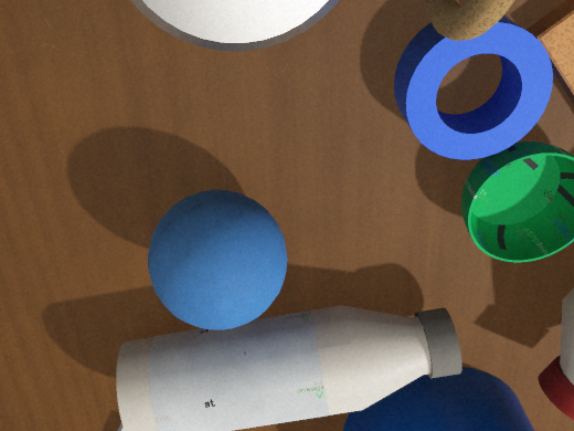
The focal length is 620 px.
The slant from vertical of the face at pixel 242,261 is 53 degrees.
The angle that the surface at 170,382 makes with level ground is 49 degrees.
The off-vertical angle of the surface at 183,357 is 16 degrees.
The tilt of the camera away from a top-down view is 33 degrees.
